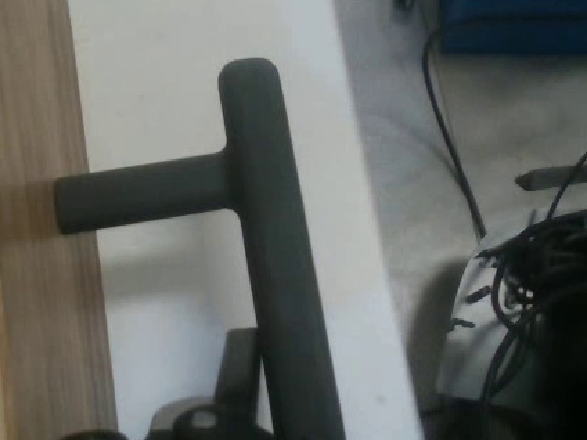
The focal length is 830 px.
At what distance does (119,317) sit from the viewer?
258mm

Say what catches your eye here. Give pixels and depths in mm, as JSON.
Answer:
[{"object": "handle", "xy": [259, 190], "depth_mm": 172}]

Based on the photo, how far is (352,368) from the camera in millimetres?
258

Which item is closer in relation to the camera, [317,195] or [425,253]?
[317,195]

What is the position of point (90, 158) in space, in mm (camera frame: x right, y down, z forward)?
(-65, -20, 270)

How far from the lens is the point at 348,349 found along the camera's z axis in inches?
10.21

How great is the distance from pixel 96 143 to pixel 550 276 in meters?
0.446

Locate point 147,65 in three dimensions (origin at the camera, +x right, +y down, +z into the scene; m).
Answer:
(-0.049, -0.051, 0.278)

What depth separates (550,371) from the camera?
611mm

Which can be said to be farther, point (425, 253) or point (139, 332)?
point (425, 253)

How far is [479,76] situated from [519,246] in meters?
0.277

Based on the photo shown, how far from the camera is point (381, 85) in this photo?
87.3 centimetres

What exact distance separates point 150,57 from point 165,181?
11.1 cm

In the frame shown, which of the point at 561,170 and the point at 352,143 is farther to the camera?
the point at 561,170

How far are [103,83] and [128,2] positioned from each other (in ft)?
0.100

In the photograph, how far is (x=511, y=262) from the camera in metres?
0.667

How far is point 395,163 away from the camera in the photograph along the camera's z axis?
0.852 meters

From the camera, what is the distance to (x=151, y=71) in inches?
10.92
